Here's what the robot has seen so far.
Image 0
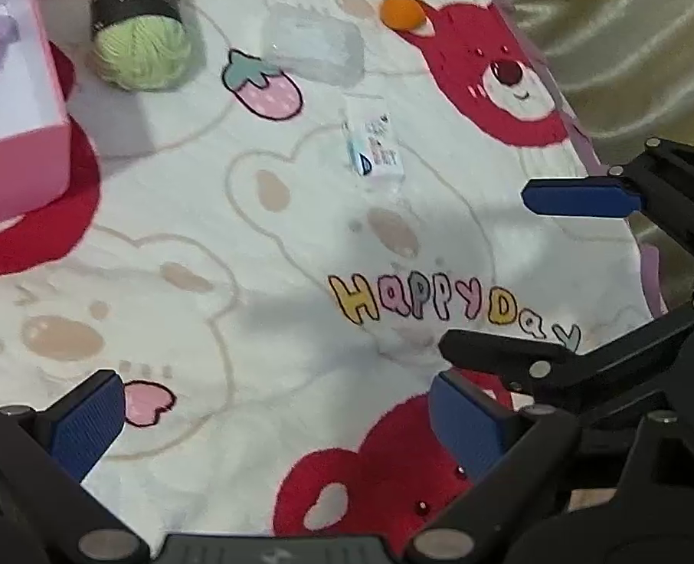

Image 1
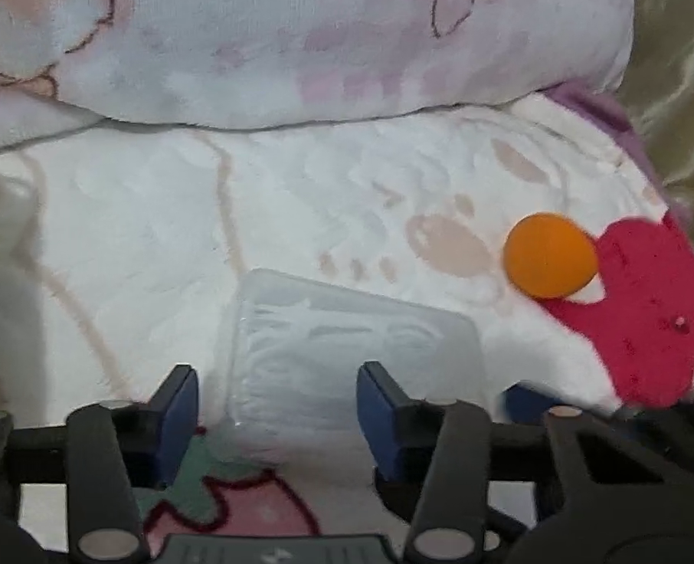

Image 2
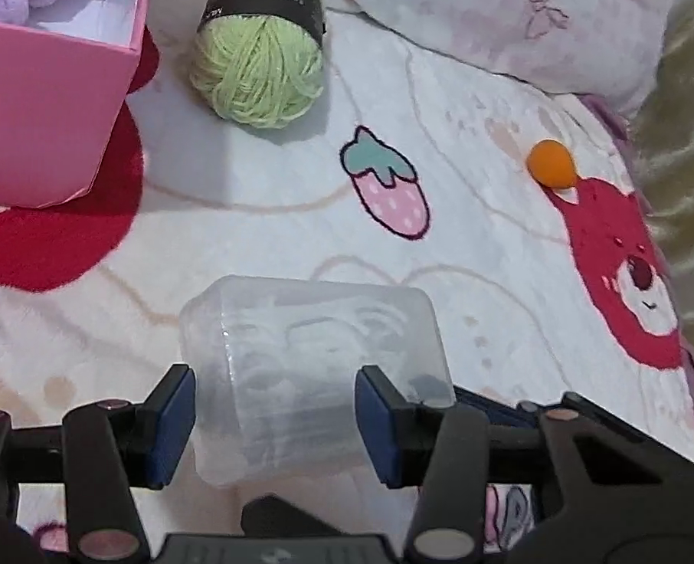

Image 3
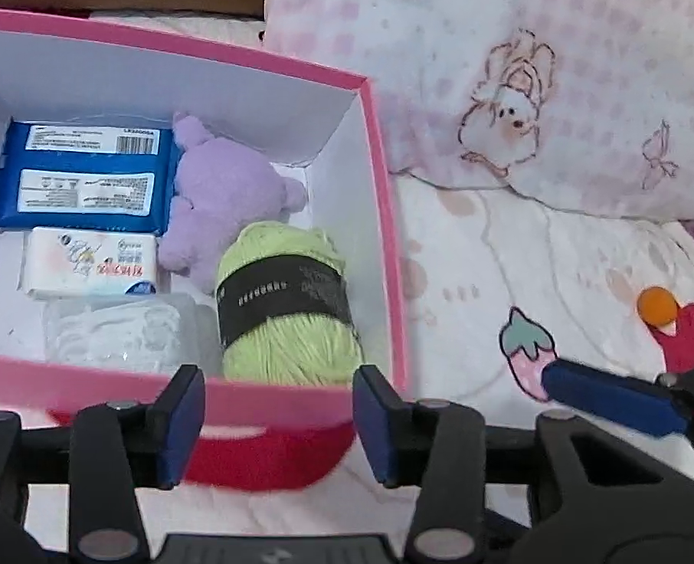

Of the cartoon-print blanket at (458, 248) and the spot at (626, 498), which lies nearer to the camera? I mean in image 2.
The spot at (626, 498).
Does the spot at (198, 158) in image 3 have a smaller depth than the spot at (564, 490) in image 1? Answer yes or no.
No.
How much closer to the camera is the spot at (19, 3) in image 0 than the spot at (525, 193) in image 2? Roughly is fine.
13 centimetres.
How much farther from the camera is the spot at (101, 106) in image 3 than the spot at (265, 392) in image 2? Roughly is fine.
19 centimetres.
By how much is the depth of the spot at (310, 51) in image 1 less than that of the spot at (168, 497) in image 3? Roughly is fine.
5 centimetres.
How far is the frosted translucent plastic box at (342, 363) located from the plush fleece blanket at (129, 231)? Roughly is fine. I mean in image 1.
~9 centimetres.
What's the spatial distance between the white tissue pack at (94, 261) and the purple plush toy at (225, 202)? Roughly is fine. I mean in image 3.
~9 centimetres.
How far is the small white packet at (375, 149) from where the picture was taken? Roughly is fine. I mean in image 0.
~49 centimetres.
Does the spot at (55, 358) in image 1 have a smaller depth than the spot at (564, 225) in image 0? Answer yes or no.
Yes.
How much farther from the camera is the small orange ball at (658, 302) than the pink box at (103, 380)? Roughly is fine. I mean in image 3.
~32 centimetres.
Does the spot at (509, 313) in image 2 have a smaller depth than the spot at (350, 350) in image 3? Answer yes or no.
No.
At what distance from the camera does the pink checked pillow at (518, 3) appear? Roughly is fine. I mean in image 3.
~42 centimetres.
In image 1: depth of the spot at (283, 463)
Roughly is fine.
~17 centimetres.
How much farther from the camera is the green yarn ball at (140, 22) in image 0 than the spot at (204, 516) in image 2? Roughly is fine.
16 centimetres.
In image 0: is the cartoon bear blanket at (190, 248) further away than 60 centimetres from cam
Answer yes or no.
No.
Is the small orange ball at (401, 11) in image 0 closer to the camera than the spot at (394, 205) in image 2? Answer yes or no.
No.
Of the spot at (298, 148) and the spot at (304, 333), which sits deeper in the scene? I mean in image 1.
The spot at (298, 148).
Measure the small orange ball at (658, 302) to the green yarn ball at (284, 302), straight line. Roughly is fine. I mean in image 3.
~44 centimetres.
